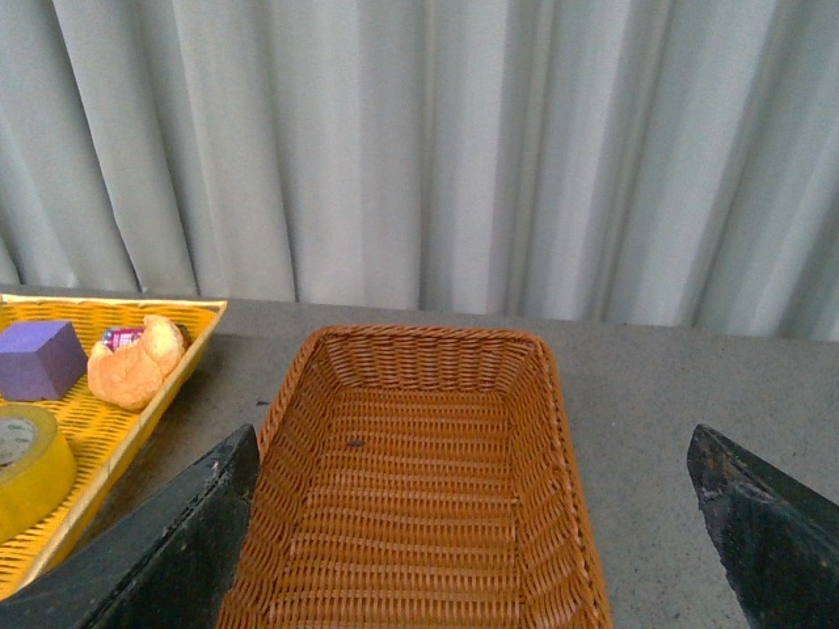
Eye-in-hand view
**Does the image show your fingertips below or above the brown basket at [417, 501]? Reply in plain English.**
The fingertips appear above the brown basket at [417, 501] in the image.

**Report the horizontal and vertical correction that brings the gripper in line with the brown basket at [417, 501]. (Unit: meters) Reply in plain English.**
0.011 m to the left and 0.263 m down in the gripper's own frame.

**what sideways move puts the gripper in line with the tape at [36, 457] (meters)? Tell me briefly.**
It's 0.304 m to the left.

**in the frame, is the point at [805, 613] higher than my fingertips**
No.

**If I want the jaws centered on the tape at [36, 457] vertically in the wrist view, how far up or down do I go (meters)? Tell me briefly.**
Jog 0.220 m down.

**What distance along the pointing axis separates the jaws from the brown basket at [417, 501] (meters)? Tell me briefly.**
That'd be 0.212 m.

